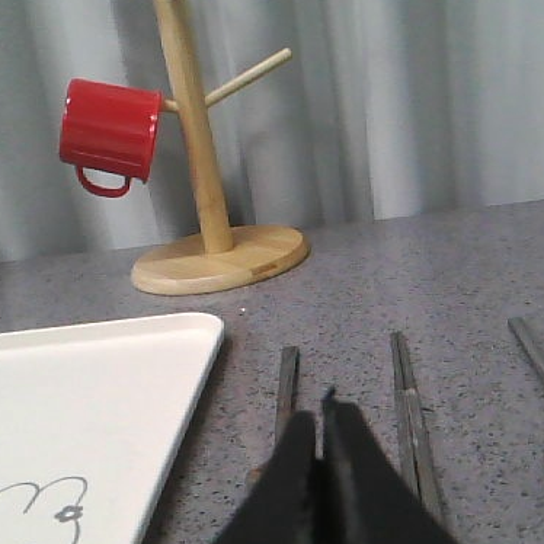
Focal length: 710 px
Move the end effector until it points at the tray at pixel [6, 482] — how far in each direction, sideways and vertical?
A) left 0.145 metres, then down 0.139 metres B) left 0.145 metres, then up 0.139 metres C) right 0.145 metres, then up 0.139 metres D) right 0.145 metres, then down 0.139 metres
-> A
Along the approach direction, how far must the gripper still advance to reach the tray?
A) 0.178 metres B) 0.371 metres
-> A
